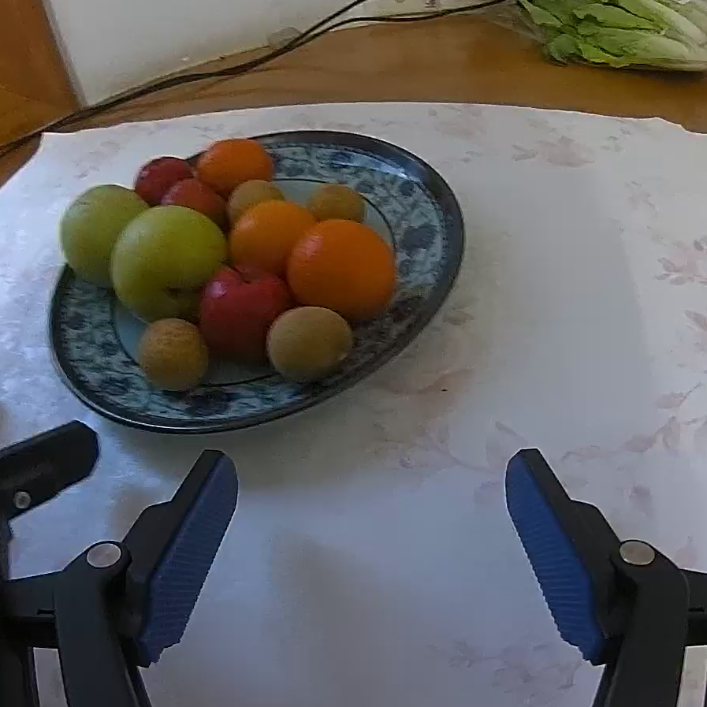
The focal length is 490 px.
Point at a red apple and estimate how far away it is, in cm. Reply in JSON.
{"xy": [243, 301], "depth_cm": 14.7}
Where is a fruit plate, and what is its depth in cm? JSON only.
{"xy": [414, 212], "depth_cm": 20.0}
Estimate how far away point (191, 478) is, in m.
0.100
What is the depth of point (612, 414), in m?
0.140
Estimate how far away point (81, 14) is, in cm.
35.5
